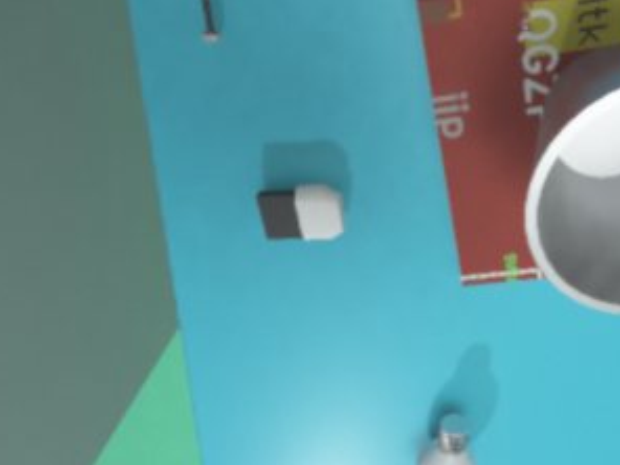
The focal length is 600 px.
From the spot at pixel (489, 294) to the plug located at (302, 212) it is 96 mm.
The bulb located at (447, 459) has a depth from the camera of 308 mm.
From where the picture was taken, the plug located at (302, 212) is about 270 mm away.
